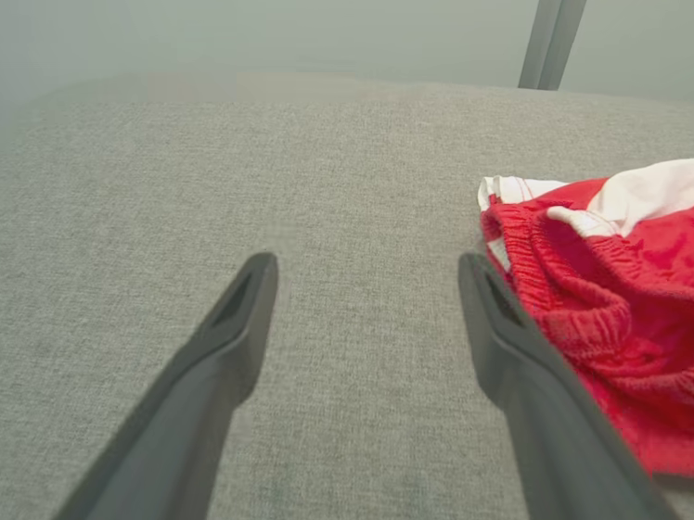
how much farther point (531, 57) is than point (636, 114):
319 mm
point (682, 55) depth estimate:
638 mm
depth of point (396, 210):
244 mm
